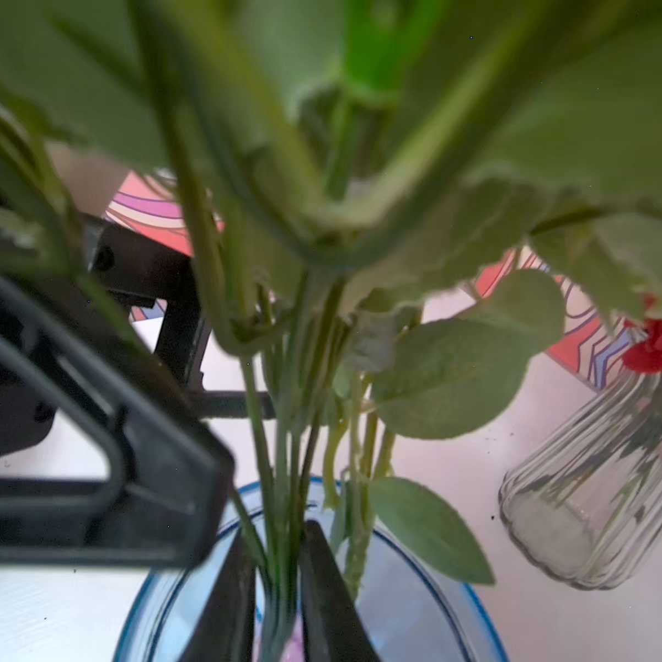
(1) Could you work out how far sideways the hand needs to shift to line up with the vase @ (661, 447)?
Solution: 24.7 cm to the right
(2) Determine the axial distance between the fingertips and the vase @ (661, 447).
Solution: 12.4 cm
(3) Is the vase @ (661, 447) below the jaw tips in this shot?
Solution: no
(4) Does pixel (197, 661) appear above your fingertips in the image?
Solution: no
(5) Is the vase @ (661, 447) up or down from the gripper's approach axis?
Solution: down
